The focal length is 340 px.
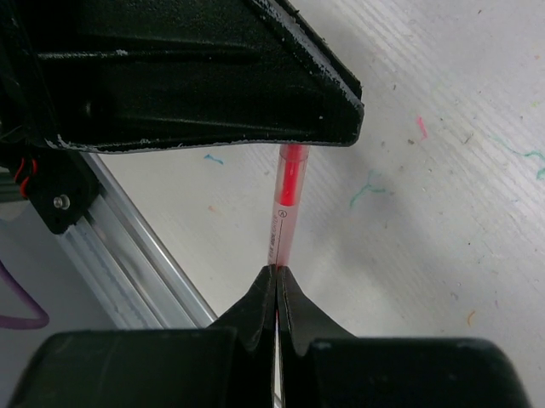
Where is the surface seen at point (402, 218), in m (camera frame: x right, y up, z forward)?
(0.074, -0.005, 0.202)

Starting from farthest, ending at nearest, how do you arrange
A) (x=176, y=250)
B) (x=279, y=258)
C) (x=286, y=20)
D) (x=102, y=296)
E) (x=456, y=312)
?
(x=102, y=296)
(x=176, y=250)
(x=456, y=312)
(x=279, y=258)
(x=286, y=20)

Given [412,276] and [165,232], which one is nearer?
[412,276]

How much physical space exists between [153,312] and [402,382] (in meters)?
0.283

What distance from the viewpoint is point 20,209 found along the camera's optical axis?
32.5 centimetres

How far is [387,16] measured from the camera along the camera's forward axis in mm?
190

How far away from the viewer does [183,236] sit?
26.3cm

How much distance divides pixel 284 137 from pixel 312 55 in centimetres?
2.3

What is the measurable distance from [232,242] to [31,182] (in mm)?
203

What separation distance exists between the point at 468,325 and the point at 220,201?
0.179m

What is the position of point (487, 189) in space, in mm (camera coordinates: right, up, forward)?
(115, 11, 184)

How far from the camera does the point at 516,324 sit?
188 millimetres

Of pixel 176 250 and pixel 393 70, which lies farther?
pixel 176 250

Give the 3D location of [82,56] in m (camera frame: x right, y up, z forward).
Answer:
(-0.048, 0.037, 0.081)

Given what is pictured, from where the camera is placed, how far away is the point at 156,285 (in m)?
0.276

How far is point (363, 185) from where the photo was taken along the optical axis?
0.208m

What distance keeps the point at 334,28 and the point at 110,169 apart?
207 millimetres

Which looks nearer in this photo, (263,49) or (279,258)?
(263,49)

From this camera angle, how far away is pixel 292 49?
3.24 inches

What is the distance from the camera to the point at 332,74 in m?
0.087

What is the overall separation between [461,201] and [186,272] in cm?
20.1

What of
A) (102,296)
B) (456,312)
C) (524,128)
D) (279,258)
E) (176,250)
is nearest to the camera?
(279,258)

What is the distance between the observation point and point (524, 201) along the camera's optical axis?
178 millimetres
